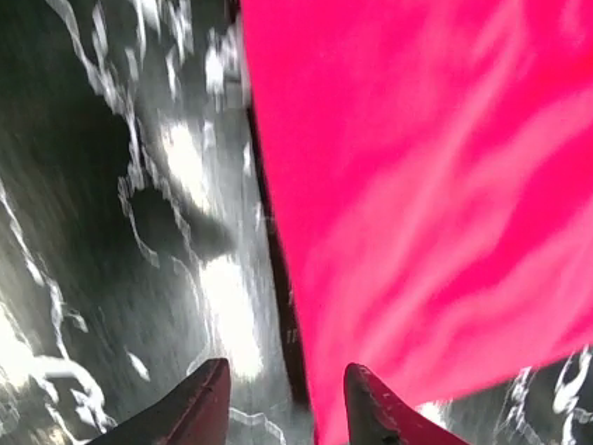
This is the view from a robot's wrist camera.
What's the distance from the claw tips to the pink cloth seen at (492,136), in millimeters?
Straight-line range from the fingertips to the pink cloth seen at (492,136): 127 millimeters.
